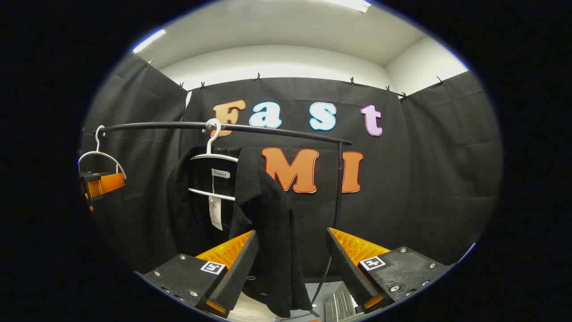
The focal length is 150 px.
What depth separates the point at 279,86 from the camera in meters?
1.12

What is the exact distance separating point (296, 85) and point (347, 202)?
1.20m

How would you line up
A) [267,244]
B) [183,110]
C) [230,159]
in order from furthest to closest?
[183,110], [230,159], [267,244]

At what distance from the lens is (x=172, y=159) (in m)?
0.81

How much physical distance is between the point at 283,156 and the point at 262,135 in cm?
25.0

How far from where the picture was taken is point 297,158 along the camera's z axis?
3.275 feet

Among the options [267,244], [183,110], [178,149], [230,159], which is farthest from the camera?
[183,110]

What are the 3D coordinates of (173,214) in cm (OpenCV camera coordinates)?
(-30.5, 15.4, 26.4)

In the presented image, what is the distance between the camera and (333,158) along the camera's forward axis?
0.98 metres

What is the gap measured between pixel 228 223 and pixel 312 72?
1542 mm

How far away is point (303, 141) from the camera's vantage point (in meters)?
1.01

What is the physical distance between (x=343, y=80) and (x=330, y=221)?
1461 millimetres

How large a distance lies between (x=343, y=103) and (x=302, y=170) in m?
0.74

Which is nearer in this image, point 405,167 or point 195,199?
point 195,199

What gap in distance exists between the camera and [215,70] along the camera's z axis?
3.818 ft

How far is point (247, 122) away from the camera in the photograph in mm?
1075

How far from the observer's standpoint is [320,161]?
98.8 centimetres

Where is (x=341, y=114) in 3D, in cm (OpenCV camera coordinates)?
(43.6, -46.0, 103.1)

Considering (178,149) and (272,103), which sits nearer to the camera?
(178,149)

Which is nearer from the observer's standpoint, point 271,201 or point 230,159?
point 271,201

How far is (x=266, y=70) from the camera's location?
1169 millimetres

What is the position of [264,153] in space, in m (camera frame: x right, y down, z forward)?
(-0.167, -0.092, 1.019)

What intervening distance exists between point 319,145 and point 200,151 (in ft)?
2.73
